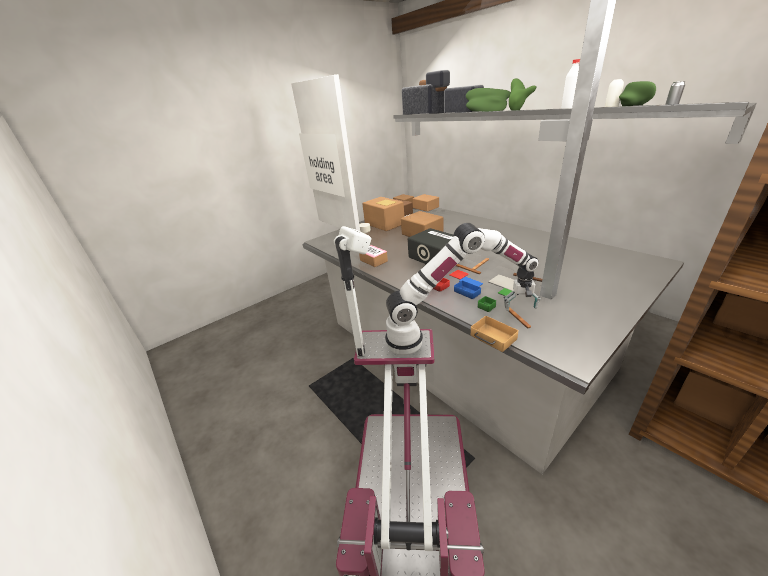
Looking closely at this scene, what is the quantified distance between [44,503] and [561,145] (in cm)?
352.2

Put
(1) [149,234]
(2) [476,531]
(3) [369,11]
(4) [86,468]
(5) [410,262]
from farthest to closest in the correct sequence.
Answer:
(3) [369,11] > (1) [149,234] > (5) [410,262] > (2) [476,531] > (4) [86,468]

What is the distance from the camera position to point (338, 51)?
10.768 feet

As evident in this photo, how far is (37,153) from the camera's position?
2.215m

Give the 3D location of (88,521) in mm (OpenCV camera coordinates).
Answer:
(-622, 491, 693)

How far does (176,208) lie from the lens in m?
2.836

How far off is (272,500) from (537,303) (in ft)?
5.695

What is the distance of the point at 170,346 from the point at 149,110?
199.7 cm

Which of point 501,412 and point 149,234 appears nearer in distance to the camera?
point 501,412

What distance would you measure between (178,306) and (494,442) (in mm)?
2936

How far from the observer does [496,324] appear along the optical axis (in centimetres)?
152.8

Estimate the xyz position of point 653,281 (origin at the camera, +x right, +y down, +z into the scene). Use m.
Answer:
(1.436, -0.035, 1.757)

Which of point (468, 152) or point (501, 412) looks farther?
point (468, 152)

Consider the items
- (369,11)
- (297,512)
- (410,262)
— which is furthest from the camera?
(369,11)

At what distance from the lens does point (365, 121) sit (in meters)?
3.740

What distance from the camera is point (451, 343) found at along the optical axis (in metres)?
1.928

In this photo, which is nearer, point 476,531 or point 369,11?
point 476,531

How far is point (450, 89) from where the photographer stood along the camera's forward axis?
105.38 inches

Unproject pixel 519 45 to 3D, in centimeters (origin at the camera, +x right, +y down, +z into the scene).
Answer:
(115.2, -206.2, 280.3)

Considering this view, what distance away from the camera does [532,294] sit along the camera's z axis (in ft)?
5.021

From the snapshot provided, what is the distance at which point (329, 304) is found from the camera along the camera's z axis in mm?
3454

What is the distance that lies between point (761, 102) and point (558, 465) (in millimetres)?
2444

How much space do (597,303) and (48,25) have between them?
3.628 m
